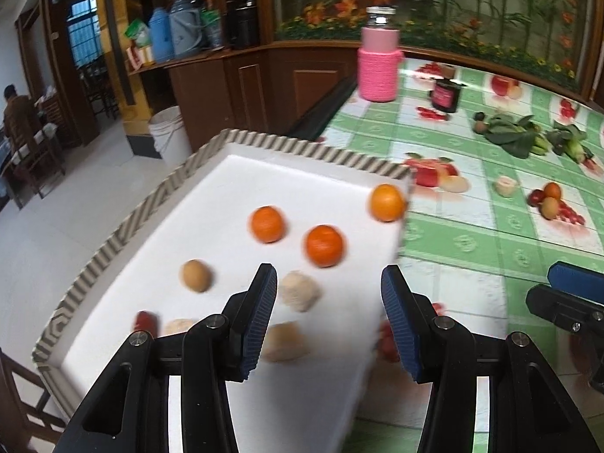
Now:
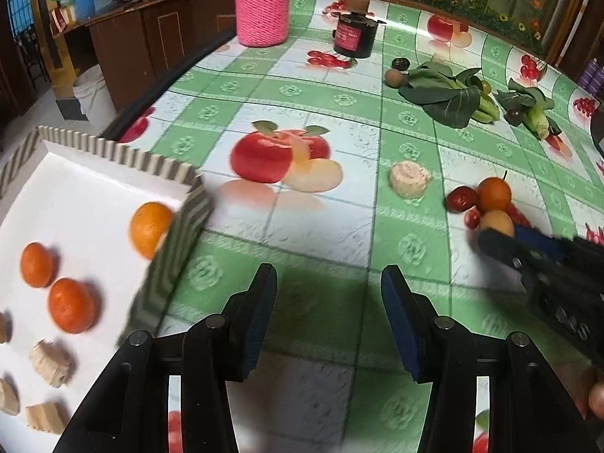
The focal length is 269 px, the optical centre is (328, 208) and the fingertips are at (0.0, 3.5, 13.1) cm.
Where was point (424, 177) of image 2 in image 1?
[513, 184]
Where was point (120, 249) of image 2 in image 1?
[350, 218]
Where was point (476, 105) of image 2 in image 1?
[533, 142]
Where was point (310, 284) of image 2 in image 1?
[470, 237]
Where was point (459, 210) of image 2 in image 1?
[534, 204]
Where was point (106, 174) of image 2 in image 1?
[314, 173]
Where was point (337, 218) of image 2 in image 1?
[473, 206]
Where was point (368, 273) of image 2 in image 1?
[497, 232]
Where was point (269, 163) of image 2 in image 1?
[427, 176]
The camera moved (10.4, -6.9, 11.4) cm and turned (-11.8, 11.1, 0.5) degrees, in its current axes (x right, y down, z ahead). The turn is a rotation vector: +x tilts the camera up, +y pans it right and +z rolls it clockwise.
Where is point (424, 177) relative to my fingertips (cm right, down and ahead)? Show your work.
In image 1: (513, 184)
Lens distortion: too large to triangulate
Depth by eye ≈ 18.8 cm
Right of the camera ≈ 7.1 cm
Down from the camera ≈ -2.3 cm
From the fingertips = (right, down, depth) − fingertips = (7.1, -2.3, 18.8) − (0.0, 3.5, 13.1) = (7.1, -5.8, 5.7) cm
Would closing now pinch that exact spot? no
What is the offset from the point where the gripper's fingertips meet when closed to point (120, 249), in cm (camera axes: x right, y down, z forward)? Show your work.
In image 1: (350, 218)
Lens distortion: too large to triangulate
Depth by eye ≈ 13.1 cm
Right of the camera ≈ -13.1 cm
Down from the camera ≈ 2.6 cm
From the fingertips = (right, down, depth) − fingertips = (-13.1, 2.6, 13.1) − (0.0, 3.5, 13.1) = (-13.1, -0.9, 0.0) cm
Would closing now pinch that exact spot? no
